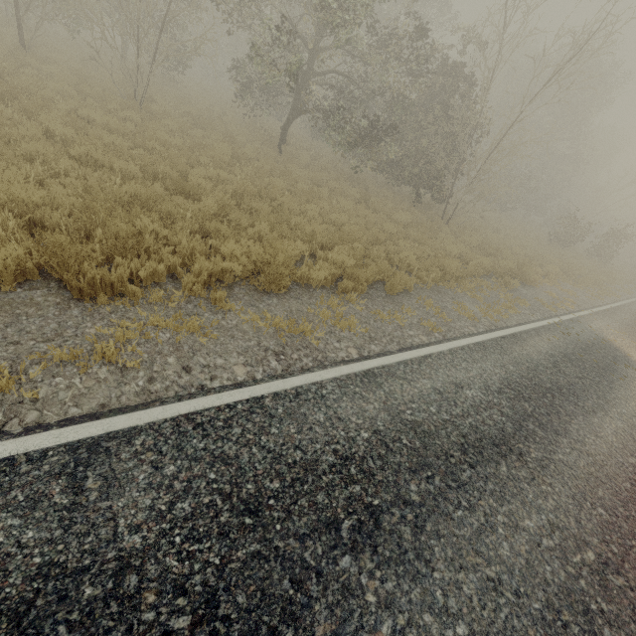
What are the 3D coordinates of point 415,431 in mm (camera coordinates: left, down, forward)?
(-1272, 1479, 4133)

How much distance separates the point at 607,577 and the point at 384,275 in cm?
616

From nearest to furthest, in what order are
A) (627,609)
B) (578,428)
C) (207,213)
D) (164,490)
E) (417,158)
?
(164,490)
(627,609)
(578,428)
(207,213)
(417,158)

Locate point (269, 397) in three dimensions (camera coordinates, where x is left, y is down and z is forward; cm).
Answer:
(58, 96, 382)

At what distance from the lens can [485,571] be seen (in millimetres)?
2973

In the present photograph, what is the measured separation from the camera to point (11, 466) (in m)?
2.45

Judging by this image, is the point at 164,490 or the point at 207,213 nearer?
the point at 164,490

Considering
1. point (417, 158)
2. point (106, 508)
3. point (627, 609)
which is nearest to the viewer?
point (106, 508)

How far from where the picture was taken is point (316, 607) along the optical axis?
2.35 metres

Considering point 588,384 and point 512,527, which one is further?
point 588,384

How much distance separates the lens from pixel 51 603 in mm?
1945

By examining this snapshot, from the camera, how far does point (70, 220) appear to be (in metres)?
5.30

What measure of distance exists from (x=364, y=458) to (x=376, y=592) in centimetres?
118

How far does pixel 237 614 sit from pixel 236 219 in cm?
703

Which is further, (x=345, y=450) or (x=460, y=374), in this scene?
(x=460, y=374)

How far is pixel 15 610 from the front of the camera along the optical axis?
1.88 metres

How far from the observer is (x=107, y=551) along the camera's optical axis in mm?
2225

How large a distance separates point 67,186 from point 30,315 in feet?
12.7

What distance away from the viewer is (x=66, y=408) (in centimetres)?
304

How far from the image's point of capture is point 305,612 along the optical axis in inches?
90.7
